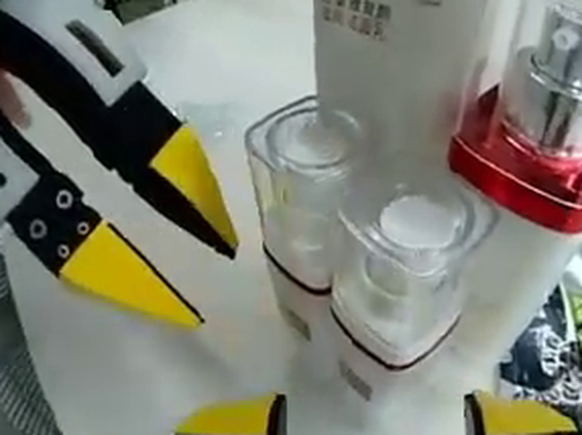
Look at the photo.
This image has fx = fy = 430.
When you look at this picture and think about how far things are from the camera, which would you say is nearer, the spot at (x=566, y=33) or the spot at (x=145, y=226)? the spot at (x=566, y=33)
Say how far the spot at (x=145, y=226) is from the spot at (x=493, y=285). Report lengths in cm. 20.5 cm
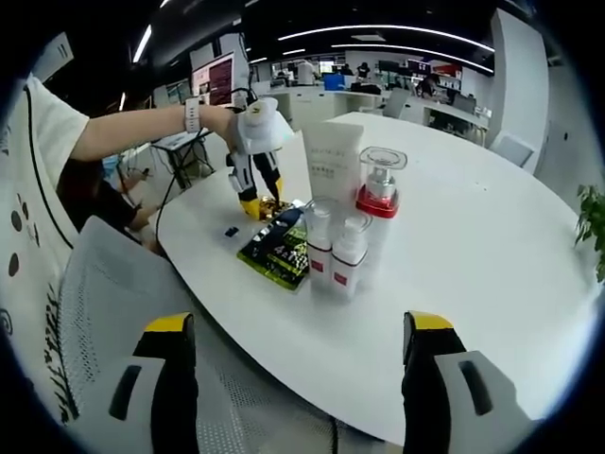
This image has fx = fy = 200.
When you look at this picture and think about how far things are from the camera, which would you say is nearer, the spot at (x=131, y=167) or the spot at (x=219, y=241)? the spot at (x=219, y=241)
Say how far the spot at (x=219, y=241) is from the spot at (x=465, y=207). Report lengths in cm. 51.0 cm
